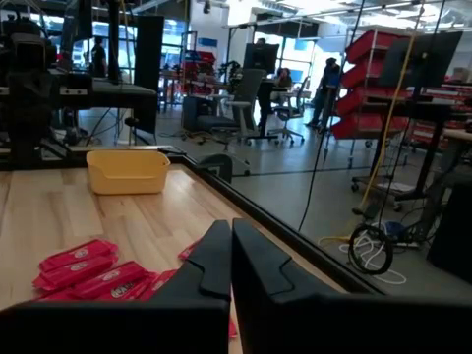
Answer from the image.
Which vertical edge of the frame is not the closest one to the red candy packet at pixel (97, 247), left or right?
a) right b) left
a)
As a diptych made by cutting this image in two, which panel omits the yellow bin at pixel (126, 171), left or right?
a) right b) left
a)
